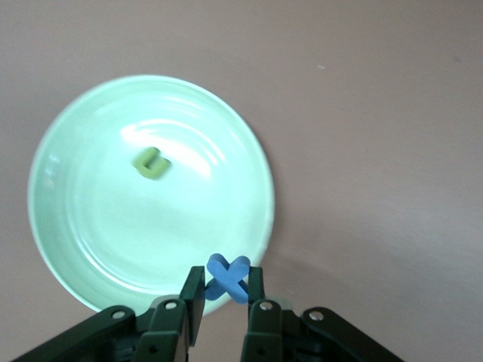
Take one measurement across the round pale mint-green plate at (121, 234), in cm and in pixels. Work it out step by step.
Real size ≈ 19.8 cm
Edge pixels: (34, 235), (257, 141)
Apparent size = √((257 − 34)² + (235 − 141)²) = 242 px
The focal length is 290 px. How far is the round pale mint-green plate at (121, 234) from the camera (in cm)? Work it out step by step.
Depth = focal length × real size ÷ apparent size = 290 × 19.8 ÷ 242 = 23.7 cm
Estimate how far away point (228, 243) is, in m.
0.246
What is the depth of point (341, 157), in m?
0.245
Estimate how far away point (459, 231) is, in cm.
23.9
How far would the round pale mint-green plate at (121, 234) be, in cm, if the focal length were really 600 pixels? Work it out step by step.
Depth = focal length × real size ÷ apparent size = 600 × 19.8 ÷ 242 = 49.1 cm
